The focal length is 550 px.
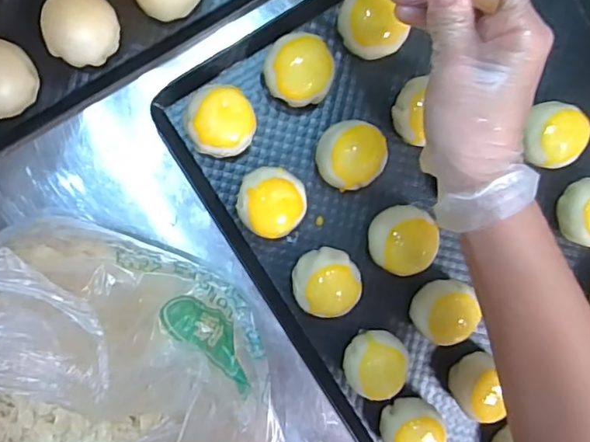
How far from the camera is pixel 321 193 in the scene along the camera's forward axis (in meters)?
0.43

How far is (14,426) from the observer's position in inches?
13.84

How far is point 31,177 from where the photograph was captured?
0.40 meters

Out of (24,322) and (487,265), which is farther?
(487,265)

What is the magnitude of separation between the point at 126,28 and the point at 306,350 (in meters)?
0.28

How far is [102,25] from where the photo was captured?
0.36 meters

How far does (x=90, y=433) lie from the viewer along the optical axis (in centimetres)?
35.9

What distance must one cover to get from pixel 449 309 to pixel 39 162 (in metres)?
0.32

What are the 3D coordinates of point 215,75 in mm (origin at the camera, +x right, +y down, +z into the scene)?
(-60, -109, 412)

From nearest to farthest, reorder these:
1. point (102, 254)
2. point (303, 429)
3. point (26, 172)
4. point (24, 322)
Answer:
point (24, 322)
point (102, 254)
point (26, 172)
point (303, 429)

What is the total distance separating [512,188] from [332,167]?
0.466 ft

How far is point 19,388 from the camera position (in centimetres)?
24.4

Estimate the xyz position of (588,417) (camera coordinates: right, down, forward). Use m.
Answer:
(0.144, 0.097, 0.270)

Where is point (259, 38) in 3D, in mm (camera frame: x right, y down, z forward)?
(-27, -135, 409)

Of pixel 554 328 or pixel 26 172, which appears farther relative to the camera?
pixel 26 172

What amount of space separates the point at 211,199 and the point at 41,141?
12.9 cm

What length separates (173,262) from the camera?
0.36m

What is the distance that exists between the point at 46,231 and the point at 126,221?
0.06m

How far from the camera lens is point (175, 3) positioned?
0.38 metres

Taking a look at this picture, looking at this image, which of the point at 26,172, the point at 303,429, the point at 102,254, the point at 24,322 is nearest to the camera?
the point at 24,322

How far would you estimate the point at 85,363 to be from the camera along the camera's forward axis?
0.901ft

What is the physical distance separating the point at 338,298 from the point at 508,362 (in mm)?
135

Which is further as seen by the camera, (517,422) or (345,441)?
(345,441)
